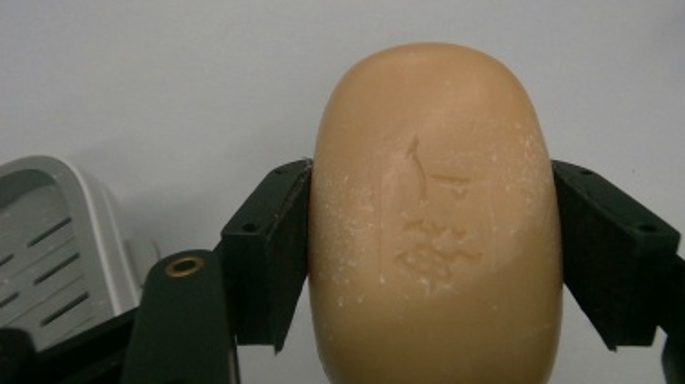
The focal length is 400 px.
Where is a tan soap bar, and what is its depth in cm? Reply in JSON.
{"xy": [436, 239], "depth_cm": 7.4}
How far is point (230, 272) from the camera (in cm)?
6.7
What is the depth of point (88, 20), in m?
0.258
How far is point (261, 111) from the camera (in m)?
0.225
